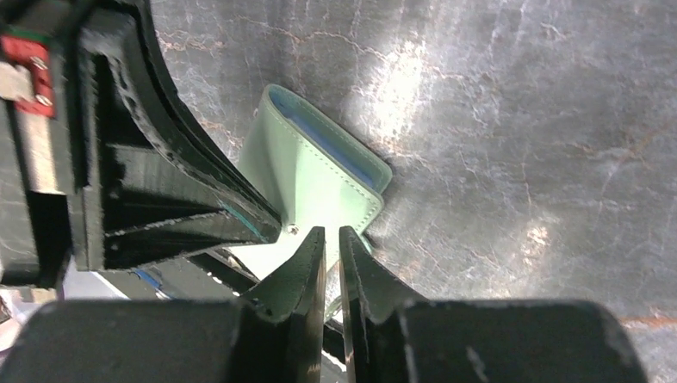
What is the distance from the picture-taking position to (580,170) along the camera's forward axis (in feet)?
0.430

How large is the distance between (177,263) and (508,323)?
323 mm

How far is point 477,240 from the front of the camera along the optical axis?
16.2cm

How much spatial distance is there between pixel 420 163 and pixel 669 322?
107 mm

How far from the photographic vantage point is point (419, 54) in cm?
14.5

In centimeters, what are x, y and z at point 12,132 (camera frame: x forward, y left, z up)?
(9.4, 8.4, 1.5)

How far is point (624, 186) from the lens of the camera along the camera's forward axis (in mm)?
126

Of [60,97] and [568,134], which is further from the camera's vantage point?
[568,134]

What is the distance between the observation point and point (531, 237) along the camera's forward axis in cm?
14.9

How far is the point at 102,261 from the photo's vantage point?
0.469 feet

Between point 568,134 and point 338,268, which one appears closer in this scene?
point 568,134

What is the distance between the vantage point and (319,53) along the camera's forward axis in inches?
6.61

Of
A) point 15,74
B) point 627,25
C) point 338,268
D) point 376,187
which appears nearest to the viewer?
point 15,74

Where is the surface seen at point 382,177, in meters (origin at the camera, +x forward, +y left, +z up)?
(0.171, -0.020, 0.006)

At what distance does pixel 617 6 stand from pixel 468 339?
0.412 feet

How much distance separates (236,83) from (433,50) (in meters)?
0.110

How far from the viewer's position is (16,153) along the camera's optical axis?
98 mm

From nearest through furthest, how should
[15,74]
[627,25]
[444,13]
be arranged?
1. [15,74]
2. [627,25]
3. [444,13]

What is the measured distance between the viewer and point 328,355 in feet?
0.820

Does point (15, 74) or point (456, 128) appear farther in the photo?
point (456, 128)

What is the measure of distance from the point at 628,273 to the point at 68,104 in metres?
0.189

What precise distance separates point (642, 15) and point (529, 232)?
8.0 cm

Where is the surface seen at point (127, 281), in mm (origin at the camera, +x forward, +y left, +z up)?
(375, 214, -91)
